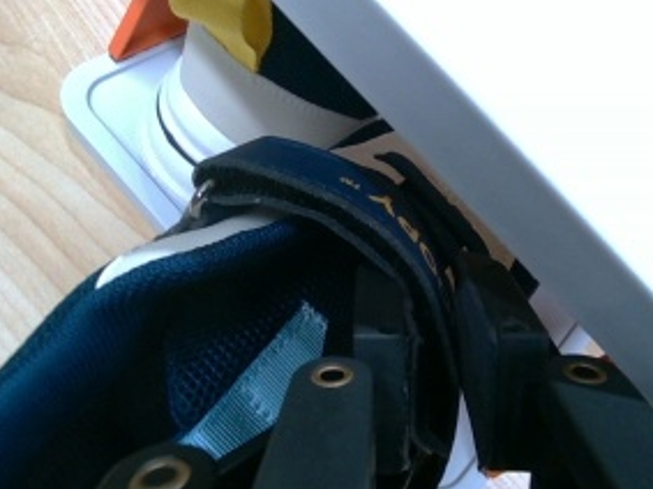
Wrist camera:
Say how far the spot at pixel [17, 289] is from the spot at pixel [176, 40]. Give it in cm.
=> ~12.8cm
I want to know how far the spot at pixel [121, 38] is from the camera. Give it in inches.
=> ~8.8in
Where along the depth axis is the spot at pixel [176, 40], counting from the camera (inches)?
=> ~9.5in
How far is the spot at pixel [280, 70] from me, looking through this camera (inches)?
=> ~6.1in
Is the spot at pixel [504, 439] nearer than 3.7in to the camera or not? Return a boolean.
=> true
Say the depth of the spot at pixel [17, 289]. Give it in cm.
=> ~19.8cm
